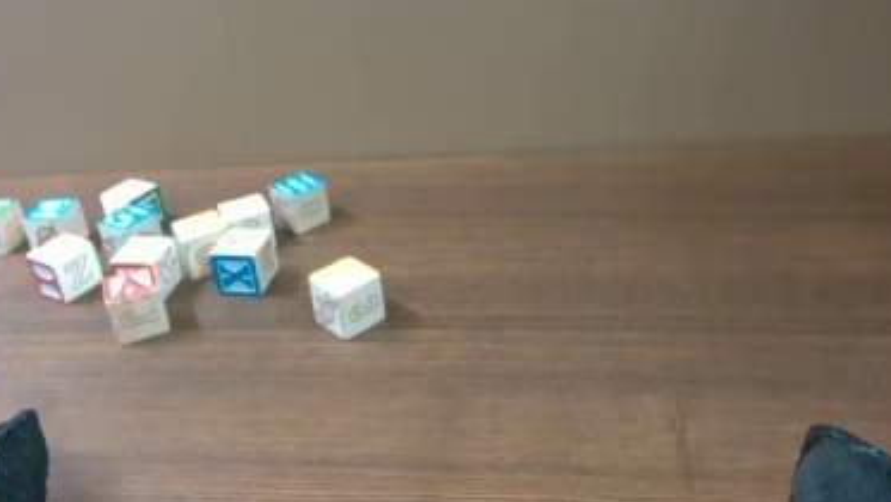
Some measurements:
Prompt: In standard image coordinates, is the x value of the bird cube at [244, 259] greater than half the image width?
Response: no

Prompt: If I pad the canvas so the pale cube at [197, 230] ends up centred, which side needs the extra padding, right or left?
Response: left

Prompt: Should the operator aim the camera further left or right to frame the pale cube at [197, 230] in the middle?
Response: left

